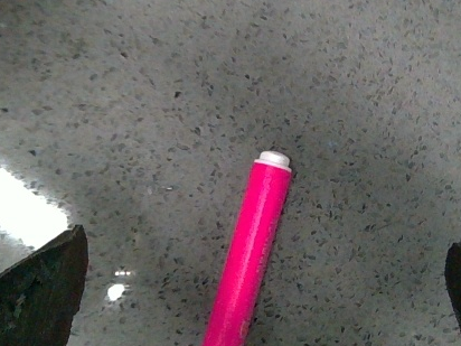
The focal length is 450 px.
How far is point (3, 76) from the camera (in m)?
0.166
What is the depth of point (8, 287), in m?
0.078
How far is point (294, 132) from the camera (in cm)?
18.3
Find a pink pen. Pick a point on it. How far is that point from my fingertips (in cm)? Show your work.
Where the fingertips would meet: pixel (266, 251), depth ~ 10.0 cm
Pink pen: pixel (270, 178), depth ~ 16.8 cm
Forward = object depth - fingertip depth = 16.8 - 10.0 = 6.8 cm
Right of the fingertips ~ 0.7 cm
Down from the fingertips ~ -1.2 cm
Total distance = sqrt(forward**2 + right**2 + down**2) = sqrt(6.8**2 + 0.7**2 + (-1.2)**2) = 6.9 cm
